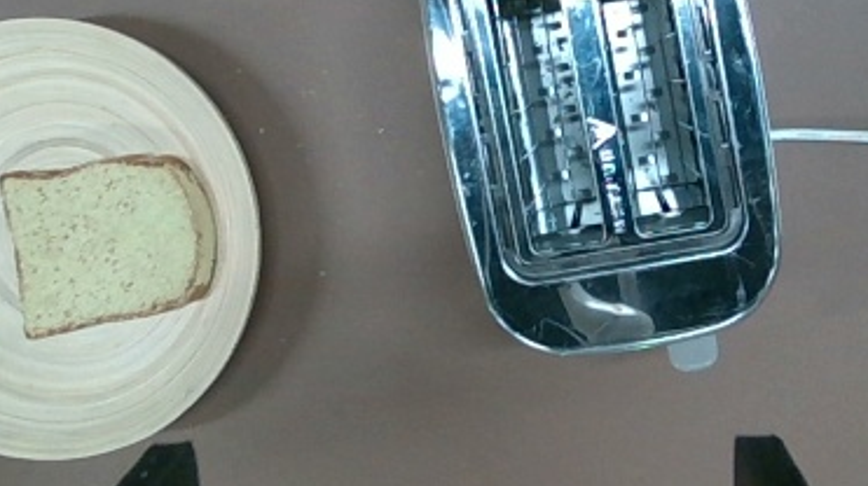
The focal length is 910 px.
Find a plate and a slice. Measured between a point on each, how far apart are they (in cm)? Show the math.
Plate: at (10, 96), depth ~ 62.8 cm
Slice: at (113, 237), depth ~ 61.4 cm
Difference across the image ~ 12.5 cm
Depth difference = 62.8 - 61.4 = 1.4 cm
Straight-line distance = sqrt(difference across the image**2 + depth difference**2) = sqrt(12.5**2 + 1.4**2) = 12.6 cm
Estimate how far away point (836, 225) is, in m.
0.608
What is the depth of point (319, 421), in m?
0.648
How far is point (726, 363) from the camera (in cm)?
61.9
